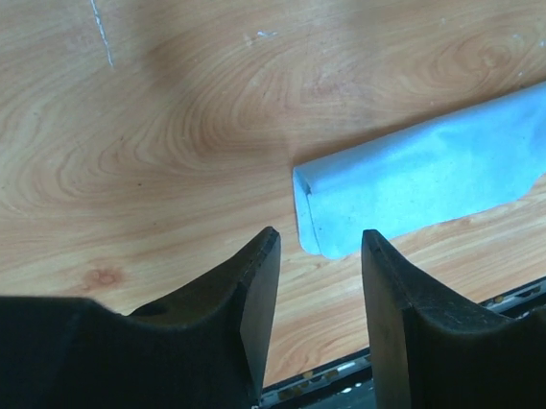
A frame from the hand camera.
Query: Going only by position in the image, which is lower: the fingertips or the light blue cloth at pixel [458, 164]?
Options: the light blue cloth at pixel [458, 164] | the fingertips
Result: the fingertips
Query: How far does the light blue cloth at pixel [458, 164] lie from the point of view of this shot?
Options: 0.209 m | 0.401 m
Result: 0.209 m
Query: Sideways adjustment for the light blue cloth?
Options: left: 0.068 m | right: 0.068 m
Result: right: 0.068 m
